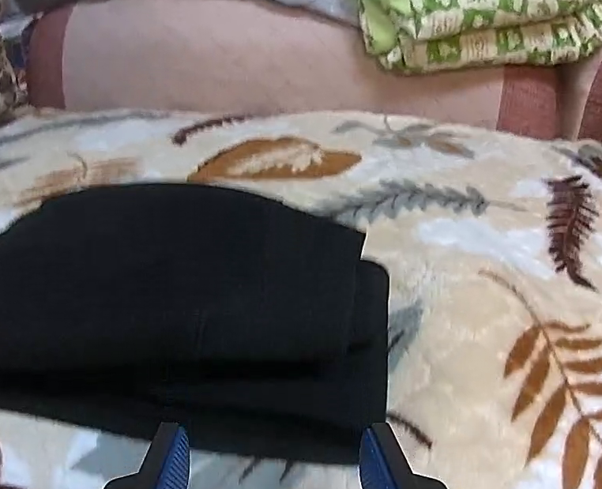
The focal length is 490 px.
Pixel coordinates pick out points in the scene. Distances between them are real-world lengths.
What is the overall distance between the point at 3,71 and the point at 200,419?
546 millimetres

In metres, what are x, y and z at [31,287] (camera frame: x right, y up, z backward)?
(-0.115, -0.016, -0.185)

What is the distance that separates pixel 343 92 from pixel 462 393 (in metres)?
0.495

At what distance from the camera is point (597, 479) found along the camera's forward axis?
0.158 meters

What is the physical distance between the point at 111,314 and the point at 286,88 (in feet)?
1.673

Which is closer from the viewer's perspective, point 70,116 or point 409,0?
point 409,0

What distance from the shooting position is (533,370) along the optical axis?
214 mm

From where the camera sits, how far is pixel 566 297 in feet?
0.906

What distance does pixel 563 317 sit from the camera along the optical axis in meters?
0.256

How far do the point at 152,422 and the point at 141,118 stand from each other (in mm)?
462

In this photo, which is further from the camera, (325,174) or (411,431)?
(325,174)

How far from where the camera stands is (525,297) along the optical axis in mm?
270

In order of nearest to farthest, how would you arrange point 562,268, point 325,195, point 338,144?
point 562,268 < point 325,195 < point 338,144

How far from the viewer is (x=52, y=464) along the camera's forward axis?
151 mm

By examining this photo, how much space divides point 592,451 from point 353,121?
471mm

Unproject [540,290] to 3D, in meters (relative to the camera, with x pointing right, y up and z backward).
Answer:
(0.151, -0.025, -0.280)

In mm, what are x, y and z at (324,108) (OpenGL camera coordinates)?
(32, 181, -629)

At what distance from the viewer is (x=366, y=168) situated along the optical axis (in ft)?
1.416

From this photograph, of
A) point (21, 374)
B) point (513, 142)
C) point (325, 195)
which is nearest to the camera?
point (21, 374)

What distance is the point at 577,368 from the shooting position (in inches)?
8.58

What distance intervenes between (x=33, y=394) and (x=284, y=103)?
53.0 centimetres

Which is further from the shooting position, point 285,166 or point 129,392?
point 285,166

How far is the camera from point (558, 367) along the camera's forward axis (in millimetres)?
217
